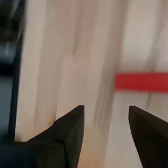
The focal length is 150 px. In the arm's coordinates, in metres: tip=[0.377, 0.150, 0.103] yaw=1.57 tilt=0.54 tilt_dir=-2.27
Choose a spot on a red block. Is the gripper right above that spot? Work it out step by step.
Red block: pixel (147, 82)
Where the gripper would land: (134, 97)
Gap right in the picture ≈ 0.017 m
Gap up in the picture ≈ 0.021 m
Picture right, in the arm's axes = (cos(yaw), sin(yaw)) = (cos(1.57), sin(1.57)) = (0.001, 1.000)
Picture up, in the arm's axes = (-sin(yaw), cos(yaw)) = (-1.000, 0.001)
Move = gap right × picture right + gap up × picture up = 0.017 × (0.001, 1.000) + 0.021 × (-1.000, 0.001) = (-0.021, 0.017) m
Target = tip + move = (0.377, 0.150) + (-0.021, 0.017) = (0.356, 0.167) m
Length of the move = √((-0.021)² + 0.017²) = 0.027 m
Lined up (within 0.02 m)? 0.027 ≥ 0.02, so no
